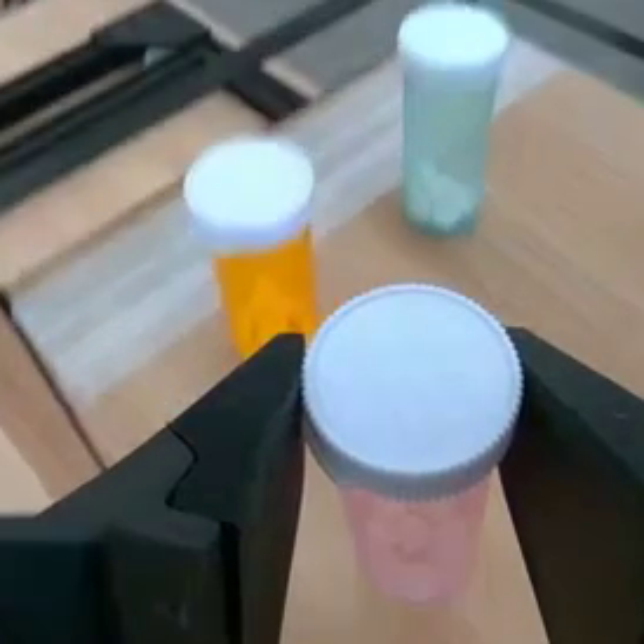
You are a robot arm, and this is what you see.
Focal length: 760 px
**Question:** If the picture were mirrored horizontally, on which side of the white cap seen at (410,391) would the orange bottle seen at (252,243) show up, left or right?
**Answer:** Right.

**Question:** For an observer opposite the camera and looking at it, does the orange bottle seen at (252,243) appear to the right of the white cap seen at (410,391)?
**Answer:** Yes.

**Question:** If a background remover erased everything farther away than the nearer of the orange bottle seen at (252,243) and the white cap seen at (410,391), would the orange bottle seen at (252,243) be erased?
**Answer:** Yes.

